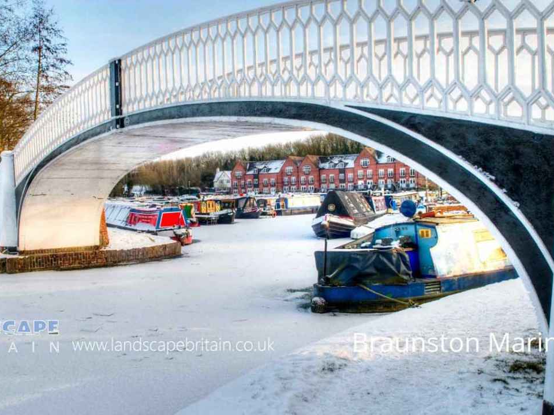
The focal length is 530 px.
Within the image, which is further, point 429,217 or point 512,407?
point 429,217

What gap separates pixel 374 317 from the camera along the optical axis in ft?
25.4

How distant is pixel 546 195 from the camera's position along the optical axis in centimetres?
367

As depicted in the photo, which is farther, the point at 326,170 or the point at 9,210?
the point at 326,170

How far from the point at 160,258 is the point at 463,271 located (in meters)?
8.33

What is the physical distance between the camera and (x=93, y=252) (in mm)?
13280

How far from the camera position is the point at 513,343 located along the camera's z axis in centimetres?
541

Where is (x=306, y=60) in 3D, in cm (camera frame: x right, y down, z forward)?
(30, -150, 542)

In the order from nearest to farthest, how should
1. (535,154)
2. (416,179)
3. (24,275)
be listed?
(535,154) < (24,275) < (416,179)

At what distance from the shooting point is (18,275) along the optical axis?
11411mm

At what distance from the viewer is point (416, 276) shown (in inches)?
345

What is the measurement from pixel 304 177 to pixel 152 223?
4492cm

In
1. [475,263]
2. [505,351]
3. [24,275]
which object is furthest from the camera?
[24,275]

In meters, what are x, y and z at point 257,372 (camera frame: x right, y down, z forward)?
(-0.18, 1.50, 4.78)

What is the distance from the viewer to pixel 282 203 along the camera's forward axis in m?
38.7

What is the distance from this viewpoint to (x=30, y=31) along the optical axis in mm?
17738

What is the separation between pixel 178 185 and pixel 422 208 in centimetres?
6123

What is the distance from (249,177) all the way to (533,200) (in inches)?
2655

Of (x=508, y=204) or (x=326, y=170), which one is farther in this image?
(x=326, y=170)

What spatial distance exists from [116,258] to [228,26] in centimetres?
886

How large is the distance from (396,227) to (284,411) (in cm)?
564

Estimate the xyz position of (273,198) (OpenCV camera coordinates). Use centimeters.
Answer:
(-25, -65, 3849)

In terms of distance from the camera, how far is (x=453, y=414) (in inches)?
151
